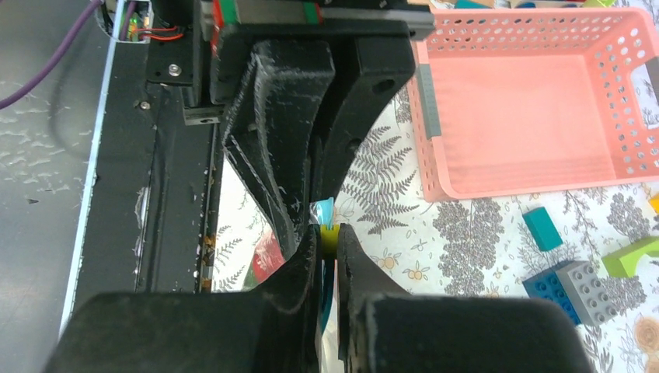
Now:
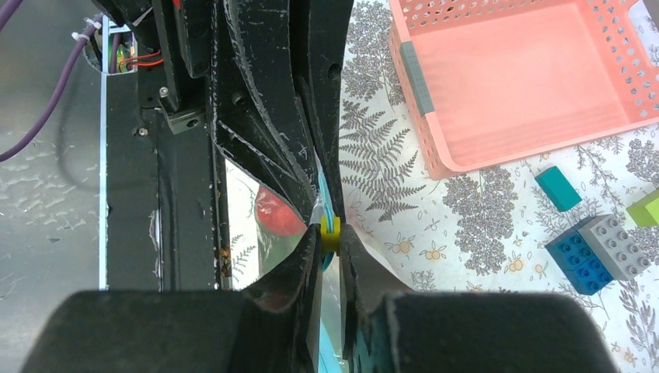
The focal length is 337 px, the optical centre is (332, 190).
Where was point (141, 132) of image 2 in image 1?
[143, 106]
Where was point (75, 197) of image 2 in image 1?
[62, 161]
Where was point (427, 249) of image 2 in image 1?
[410, 268]
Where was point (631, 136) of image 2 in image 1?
[615, 190]
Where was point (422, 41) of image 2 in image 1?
[438, 65]
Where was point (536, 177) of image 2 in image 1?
[524, 214]
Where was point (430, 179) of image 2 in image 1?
[423, 200]
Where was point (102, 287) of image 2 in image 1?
[76, 257]
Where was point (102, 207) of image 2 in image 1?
[89, 175]
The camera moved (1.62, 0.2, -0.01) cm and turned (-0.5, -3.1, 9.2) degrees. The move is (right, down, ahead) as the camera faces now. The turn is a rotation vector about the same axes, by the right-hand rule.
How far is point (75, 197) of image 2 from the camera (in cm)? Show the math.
In image 1: (62, 161)
Lens distortion: small
With the camera's turn undone = (62, 161) rotated by (0.5, 3.1, -9.2) degrees = (89, 200)
Disparity in x = 89 - 75 = 14 px
Pixels from centre = 89 - 332 = -243 px
Depth = (focal length * move right - pixels from centre * move ahead) / disparity = (337 * 1.62 - (-243) * (-0.01)) / 14 = (545.94 - 2.43) / 14 = 543.51 / 14 = 38.8 cm
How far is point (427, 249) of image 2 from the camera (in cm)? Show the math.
In image 1: (410, 268)
Lens distortion: small
With the camera's turn undone = (410, 268) rotated by (0.5, 3.1, -9.2) degrees = (441, 251)
Disparity in x = 441 - 427 = 14 px
Pixels from centre = 441 - 332 = 109 px
Depth = (focal length * move right - pixels from centre * move ahead) / disparity = (337 * 1.62 - 109 * (-0.01)) / 14 = (545.94 - (-1.09)) / 14 = 547.03 / 14 = 39.1 cm
